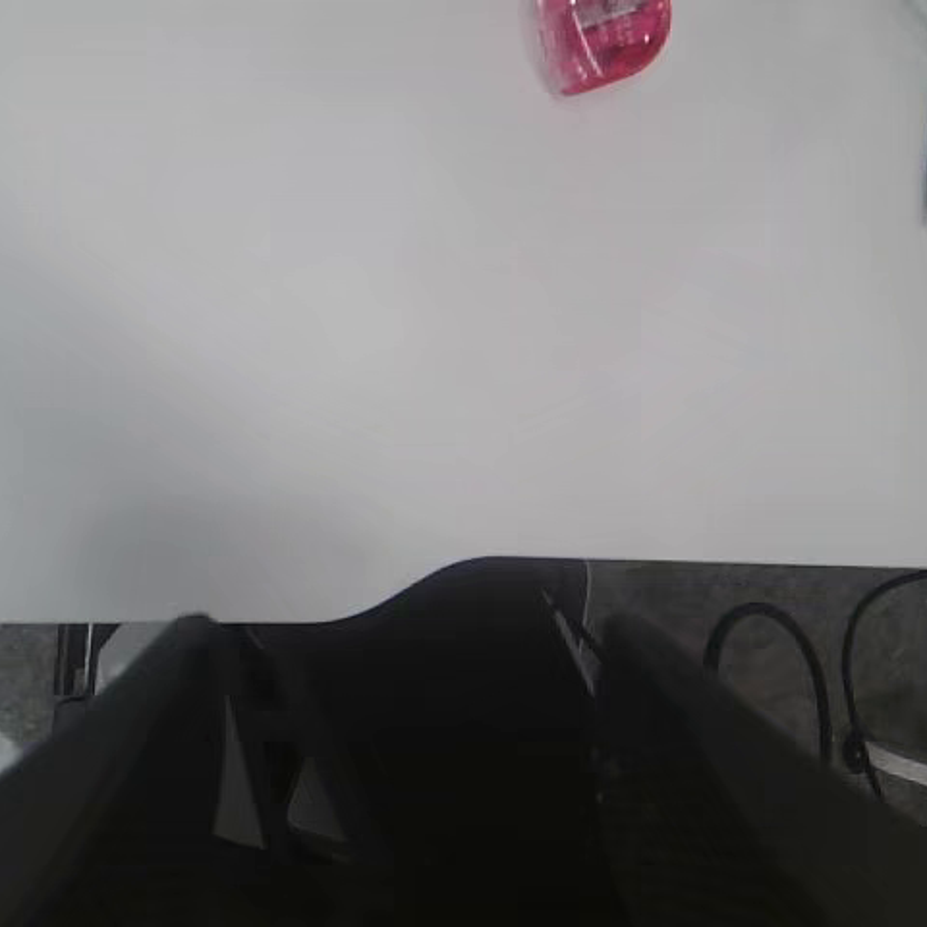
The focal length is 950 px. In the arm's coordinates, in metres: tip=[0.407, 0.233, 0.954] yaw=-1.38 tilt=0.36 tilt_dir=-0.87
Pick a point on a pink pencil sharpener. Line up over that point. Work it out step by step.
Pink pencil sharpener: at (597, 43)
Where the gripper would land: (218, 424)
Gap right in the picture ≈ 0.118 m
Gap up in the picture ≈ 0.115 m
Picture right, in the arm's axes = (cos(yaw), sin(yaw)) = (cos(-1.38), sin(-1.38)) = (0.190, -0.982)
Picture up, in the arm's axes = (-sin(yaw), cos(yaw)) = (0.982, 0.190)
Move = gap right × picture right + gap up × picture up = 0.118 × (0.190, -0.982) + 0.115 × (0.982, 0.190) = (0.135, -0.094) m
New position = tip + move = (0.407, 0.233) + (0.135, -0.094) = (0.542, 0.139) m
Distance to move = √(0.135² + (-0.094)²) = 0.165 m
Lined up to begin with (within 0.02 m)? 0.165 ≥ 0.02, so no
